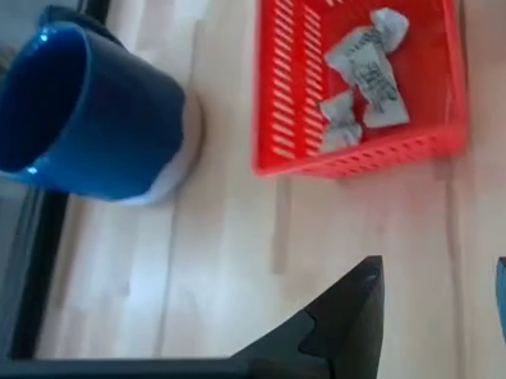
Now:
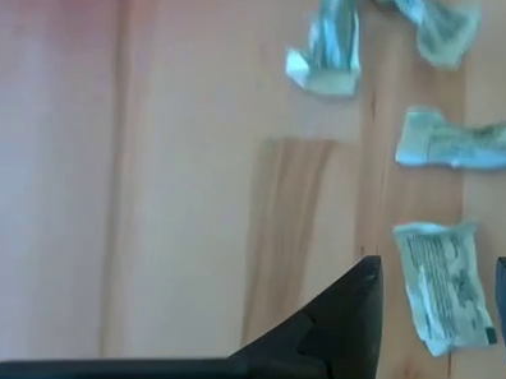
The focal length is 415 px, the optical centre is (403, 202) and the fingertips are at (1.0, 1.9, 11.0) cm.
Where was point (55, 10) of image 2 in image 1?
[403, 210]
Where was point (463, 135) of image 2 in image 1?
out of view
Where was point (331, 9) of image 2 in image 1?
out of view
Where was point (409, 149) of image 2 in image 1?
out of view
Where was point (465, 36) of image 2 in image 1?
out of view
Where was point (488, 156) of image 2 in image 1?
out of view
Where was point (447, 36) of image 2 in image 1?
out of view
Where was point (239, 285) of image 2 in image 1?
out of view
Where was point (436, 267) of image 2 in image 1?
out of view
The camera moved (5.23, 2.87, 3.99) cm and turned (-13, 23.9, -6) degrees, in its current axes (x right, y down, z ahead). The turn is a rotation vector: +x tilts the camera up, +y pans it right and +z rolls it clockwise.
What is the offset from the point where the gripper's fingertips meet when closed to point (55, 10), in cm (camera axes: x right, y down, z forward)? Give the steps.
In image 1: (403, 210)
Lens distortion: small
With the camera's turn undone = (403, 210) rotated by (13, -23.9, 6) degrees = (221, 99)
Disparity in x = 221 - 55 = 166 px
Pixels from centre = 221 - 403 = -182 px
Depth = (focal length * move right - pixels from centre * move ahead) / disparity = (415 * 5.23 - (-182) * 3.99) / 166 = (2170.45 - (-726.18)) / 166 = 2896.63 / 166 = 17.4 cm
Right of the camera: about -14.8 cm
Down from the camera: about -8.2 cm
Offset = (right, down, depth) - fingertips = (-14.8, -8.2, 17.4) - (1.0, 1.9, 11.0) = (-15.8, -10.1, 6.4) cm
Between the fingers? no
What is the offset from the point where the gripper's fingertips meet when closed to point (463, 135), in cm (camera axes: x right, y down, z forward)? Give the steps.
In image 1: out of view, so can't triangulate
Depth: about 16.2 cm
Right of the camera = (x - centre x) * depth / focal length = (463 - 403) * 16.2 / 415 = 2.3 cm
Down from the camera = (y - centre y) * depth / focal length = (135 - 202) * 16.2 / 415 = -2.6 cm
Offset = (right, down, depth) - fingertips = (2.3, -2.6, 16.2) - (1.0, 1.9, 11.0) = (1.3, -4.5, 5.2) cm
Between the fingers? no
